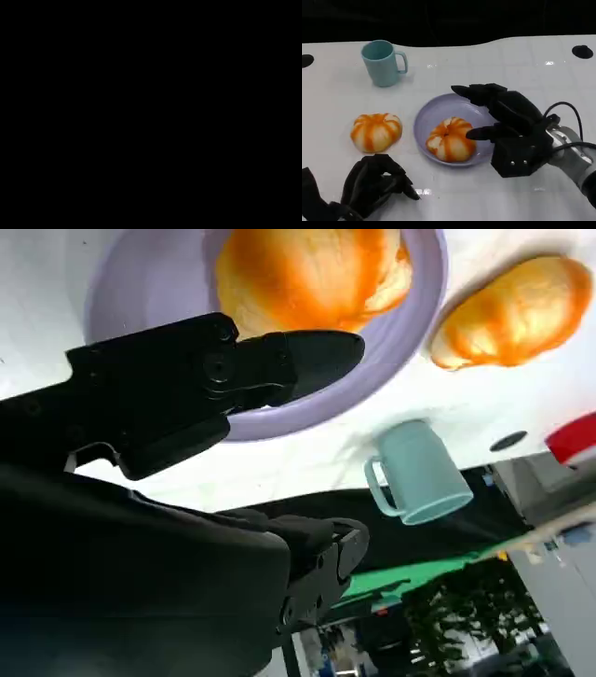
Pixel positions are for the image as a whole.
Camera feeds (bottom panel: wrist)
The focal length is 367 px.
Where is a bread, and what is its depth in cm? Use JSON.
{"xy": [312, 276], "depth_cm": 15.1}
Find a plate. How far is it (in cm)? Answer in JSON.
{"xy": [410, 351], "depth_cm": 24.8}
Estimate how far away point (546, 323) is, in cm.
24.0
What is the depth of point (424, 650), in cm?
378.7
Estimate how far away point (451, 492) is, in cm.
36.3
